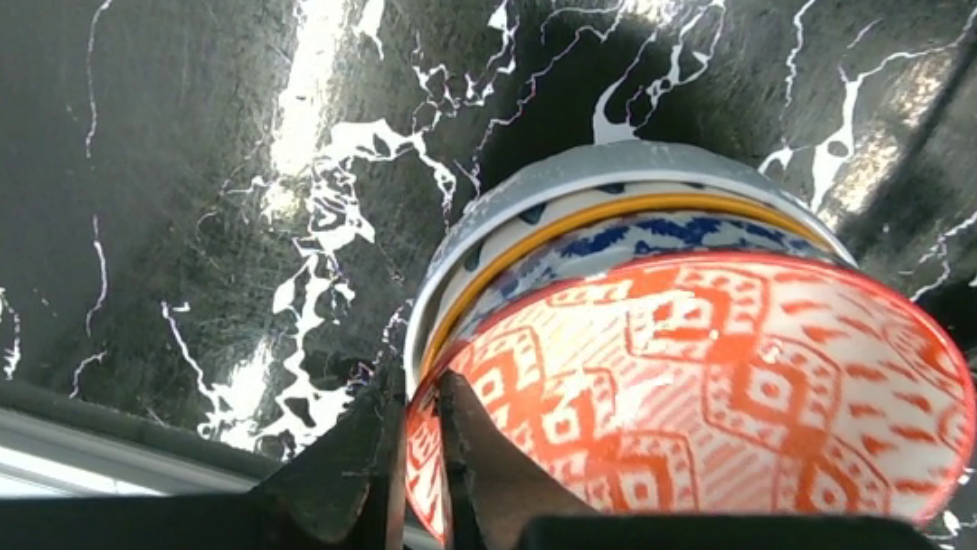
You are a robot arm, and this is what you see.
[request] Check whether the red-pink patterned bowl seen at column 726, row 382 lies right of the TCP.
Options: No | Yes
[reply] Yes
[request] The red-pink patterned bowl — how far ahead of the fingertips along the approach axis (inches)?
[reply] 0.4 inches.
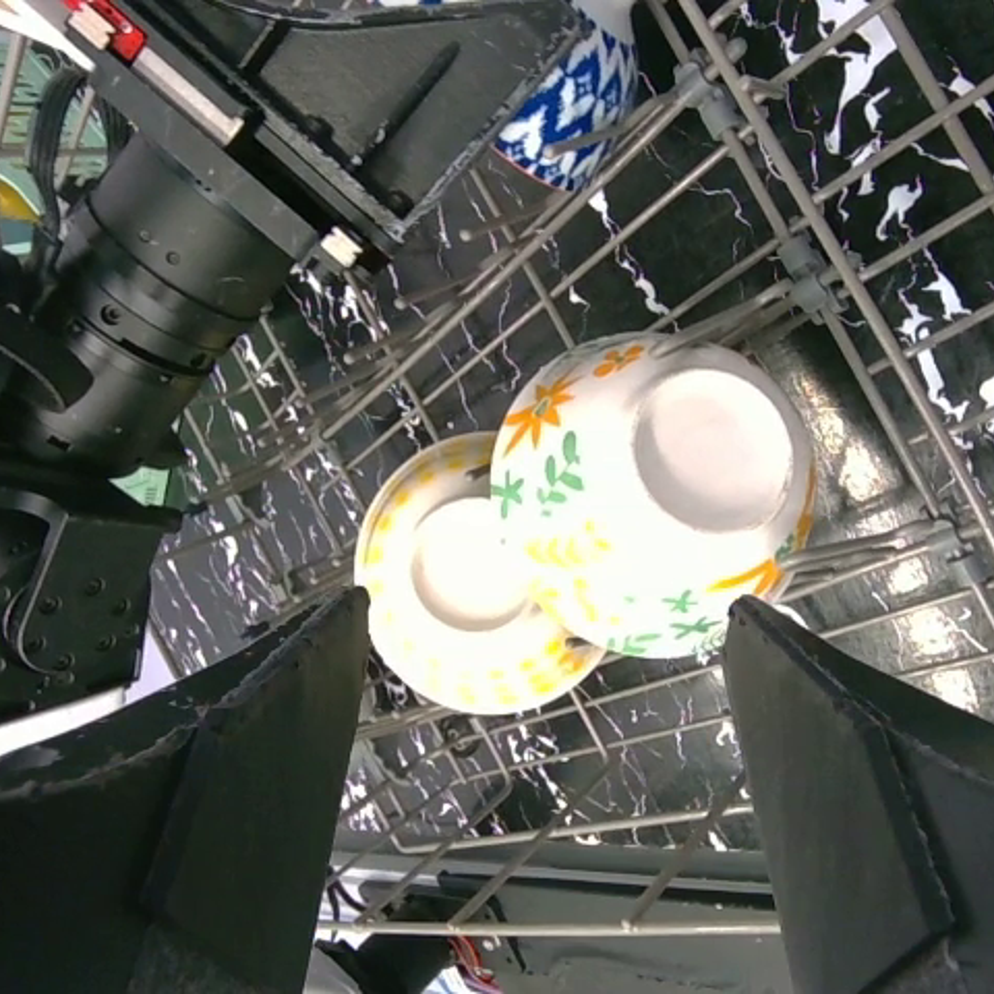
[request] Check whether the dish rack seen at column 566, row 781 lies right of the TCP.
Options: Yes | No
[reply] Yes
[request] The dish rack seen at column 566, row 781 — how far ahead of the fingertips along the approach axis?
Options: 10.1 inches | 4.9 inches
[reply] 4.9 inches
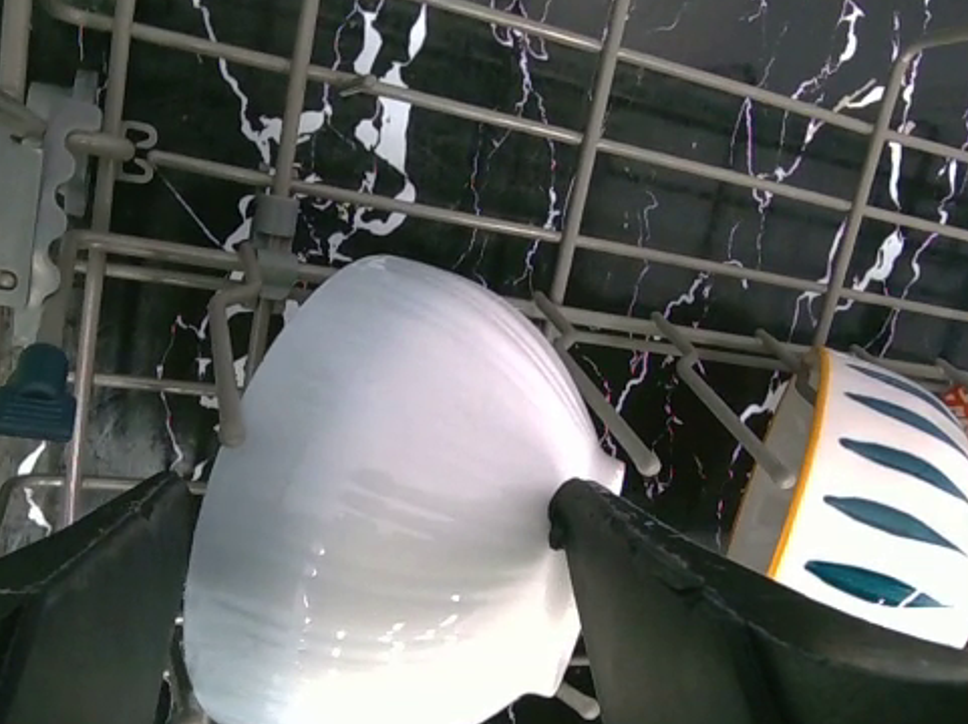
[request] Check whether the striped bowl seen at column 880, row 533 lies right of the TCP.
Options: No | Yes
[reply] Yes
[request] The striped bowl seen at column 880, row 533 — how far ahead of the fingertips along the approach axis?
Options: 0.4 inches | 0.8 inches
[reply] 0.4 inches
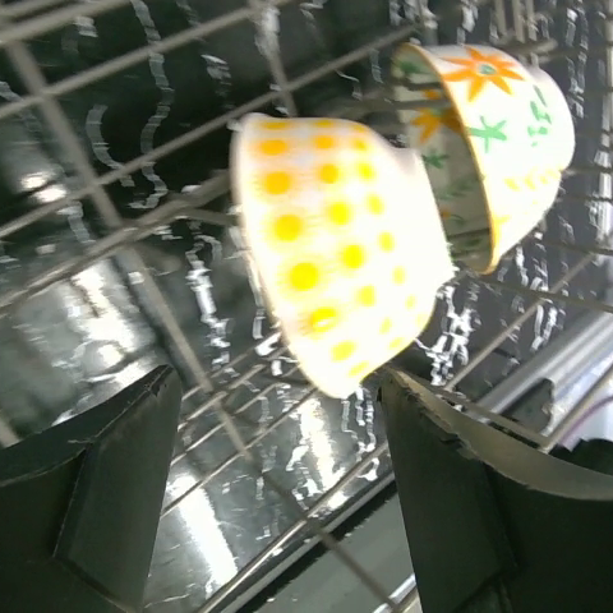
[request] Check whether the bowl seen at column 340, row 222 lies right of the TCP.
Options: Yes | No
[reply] Yes
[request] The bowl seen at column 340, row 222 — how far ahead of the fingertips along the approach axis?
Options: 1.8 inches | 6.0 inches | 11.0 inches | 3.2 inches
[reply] 1.8 inches
